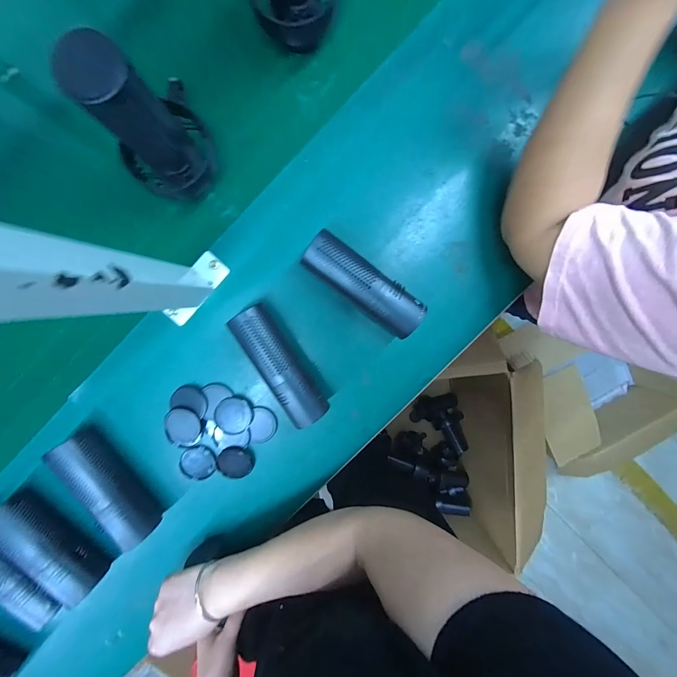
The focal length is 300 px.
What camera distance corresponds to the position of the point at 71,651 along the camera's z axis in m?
0.468

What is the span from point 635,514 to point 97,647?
6.245 feet

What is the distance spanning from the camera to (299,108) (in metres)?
0.425

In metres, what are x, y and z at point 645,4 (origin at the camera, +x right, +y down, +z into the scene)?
(0.253, -0.275, 0.245)

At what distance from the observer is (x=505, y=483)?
2.920 feet

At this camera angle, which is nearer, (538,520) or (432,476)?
(538,520)

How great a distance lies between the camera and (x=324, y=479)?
43.7 cm

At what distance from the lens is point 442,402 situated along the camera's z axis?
1176 millimetres

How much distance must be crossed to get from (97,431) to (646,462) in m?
2.125

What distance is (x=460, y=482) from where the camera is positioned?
45.34 inches

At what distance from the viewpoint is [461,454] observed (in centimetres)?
113.5

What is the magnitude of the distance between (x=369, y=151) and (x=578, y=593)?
2.010 metres

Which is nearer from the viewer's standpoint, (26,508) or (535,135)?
(535,135)

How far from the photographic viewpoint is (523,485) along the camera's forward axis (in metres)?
0.840

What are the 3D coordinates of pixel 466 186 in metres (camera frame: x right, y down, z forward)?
(0.172, -0.205, 0.400)

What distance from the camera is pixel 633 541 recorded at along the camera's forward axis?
1.347 meters

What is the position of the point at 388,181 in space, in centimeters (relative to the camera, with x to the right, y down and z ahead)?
(6.8, -21.2, 40.0)

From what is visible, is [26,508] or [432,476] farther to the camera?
[432,476]

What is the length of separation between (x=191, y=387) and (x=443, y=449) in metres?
1.037

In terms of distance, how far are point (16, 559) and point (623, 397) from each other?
1.697m

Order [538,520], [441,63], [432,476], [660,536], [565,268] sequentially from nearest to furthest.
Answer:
[565,268]
[441,63]
[538,520]
[432,476]
[660,536]

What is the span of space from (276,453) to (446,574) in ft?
0.896

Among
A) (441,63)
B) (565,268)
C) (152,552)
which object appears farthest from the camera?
(152,552)
